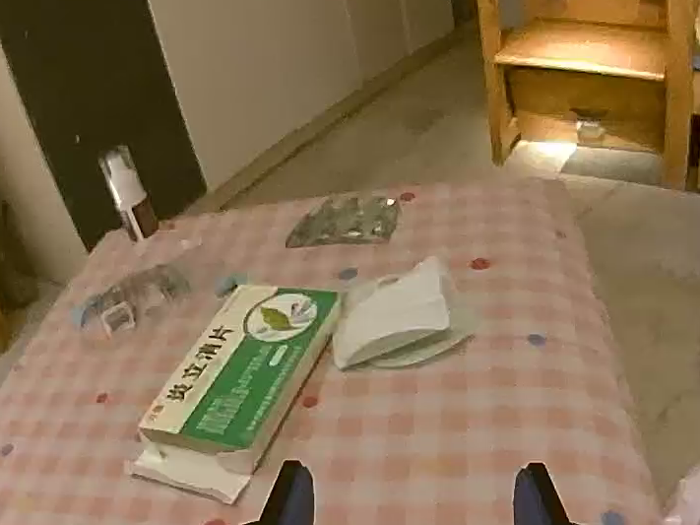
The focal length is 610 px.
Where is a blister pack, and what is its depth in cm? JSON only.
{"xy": [346, 225], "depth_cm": 48.8}
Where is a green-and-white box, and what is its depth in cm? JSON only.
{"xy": [247, 377], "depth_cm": 34.0}
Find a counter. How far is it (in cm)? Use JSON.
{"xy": [405, 451], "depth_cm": 31.7}
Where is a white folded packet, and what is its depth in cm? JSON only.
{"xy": [405, 313], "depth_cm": 37.2}
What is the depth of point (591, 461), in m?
0.300
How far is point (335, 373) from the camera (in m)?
0.371
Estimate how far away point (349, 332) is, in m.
0.383
